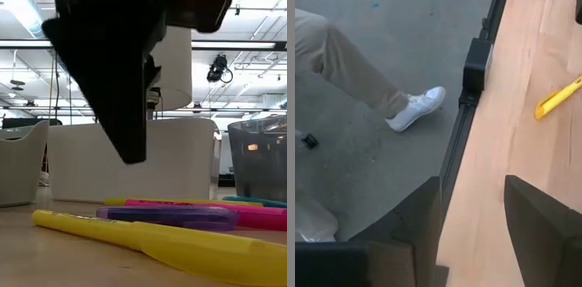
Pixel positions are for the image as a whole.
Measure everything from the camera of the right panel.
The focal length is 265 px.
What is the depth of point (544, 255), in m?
0.072
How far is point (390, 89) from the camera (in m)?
0.957
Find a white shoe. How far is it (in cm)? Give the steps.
Location: (415, 108)
Edges: (387, 123), (443, 88)
Apparent span = √((443 - 387)² + (123 - 88)²) = 66 px
True span ≈ 29.0 cm
Depth = focal length × true span / apparent span = 265 × 29.0 / 66 = 116.4 cm
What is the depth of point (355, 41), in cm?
139.3
